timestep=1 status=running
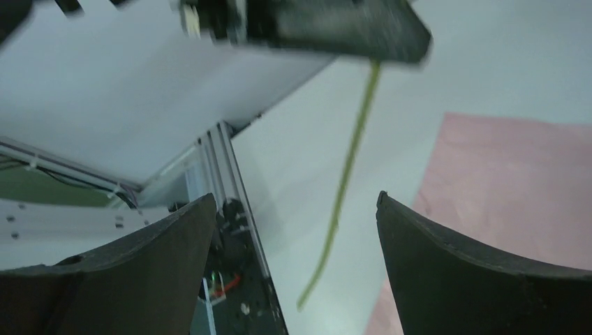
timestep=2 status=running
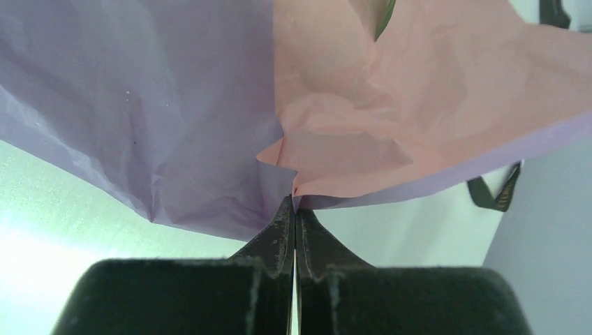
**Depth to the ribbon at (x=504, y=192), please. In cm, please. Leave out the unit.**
46.8

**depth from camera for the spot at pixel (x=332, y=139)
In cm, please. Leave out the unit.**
18.0

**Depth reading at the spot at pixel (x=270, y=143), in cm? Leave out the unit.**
18.7

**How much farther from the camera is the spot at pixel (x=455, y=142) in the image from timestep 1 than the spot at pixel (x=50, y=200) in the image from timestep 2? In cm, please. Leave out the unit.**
26.3

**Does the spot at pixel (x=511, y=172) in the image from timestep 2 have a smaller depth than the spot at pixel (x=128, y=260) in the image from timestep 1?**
No.

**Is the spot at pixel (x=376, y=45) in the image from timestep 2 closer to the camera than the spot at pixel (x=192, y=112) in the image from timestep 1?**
Yes.

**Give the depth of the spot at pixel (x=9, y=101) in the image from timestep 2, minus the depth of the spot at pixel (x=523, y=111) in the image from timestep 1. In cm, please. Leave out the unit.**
-25.4

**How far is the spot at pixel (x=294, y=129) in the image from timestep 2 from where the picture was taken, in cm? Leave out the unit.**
18.4

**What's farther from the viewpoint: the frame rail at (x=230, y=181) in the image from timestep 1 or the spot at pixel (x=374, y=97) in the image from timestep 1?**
frame rail at (x=230, y=181) in the image from timestep 1

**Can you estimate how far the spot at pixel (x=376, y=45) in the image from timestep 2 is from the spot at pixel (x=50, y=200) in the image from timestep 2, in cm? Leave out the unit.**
20.4

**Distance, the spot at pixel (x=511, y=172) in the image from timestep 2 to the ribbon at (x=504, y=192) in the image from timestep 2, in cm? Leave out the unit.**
4.0

